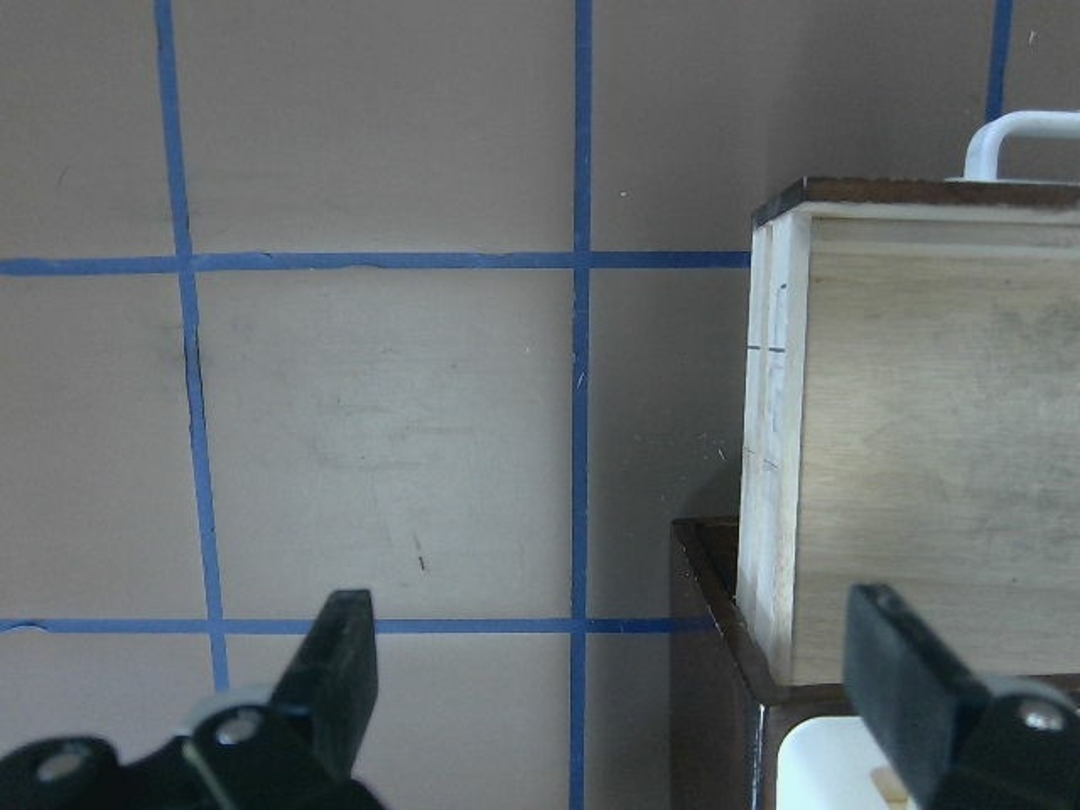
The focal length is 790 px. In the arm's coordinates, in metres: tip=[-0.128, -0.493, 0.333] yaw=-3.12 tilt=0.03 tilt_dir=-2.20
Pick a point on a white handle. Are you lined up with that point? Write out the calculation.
White handle: pixel (1033, 122)
Going straight down, the gripper lands at: (574, 367)
Error right in the picture ≈ 0.187 m
Error up in the picture ≈ 0.119 m
Picture right, in the arm's axes = (cos(yaw), sin(yaw)) = (cos(-3.12), sin(-3.12)) = (-1.000, -0.022)
Picture up, in the arm's axes = (-sin(yaw), cos(yaw)) = (0.022, -1.000)
Move = error right × picture right + error up × picture up = 0.187 × (-1.000, -0.022) + 0.119 × (0.022, -1.000) = (-0.184, -0.123) m
New position = tip + move = (-0.128, -0.493) + (-0.184, -0.123) = (-0.312, -0.616) m
Distance to move = √((-0.184)² + (-0.123)²) = 0.221 m
Lined up (within 0.02 m)? 0.221 ≥ 0.02, so no
